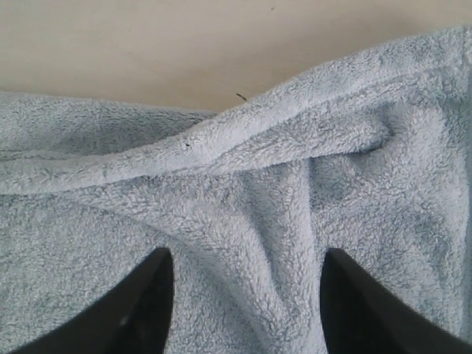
left/right distance from the fingertips to the towel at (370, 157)
Measure in centimeters. A rough figure will do. -> It comes to 7 cm to the right.
Along the gripper's pointing direction, would the towel lie beyond a 30 cm advance? -> no
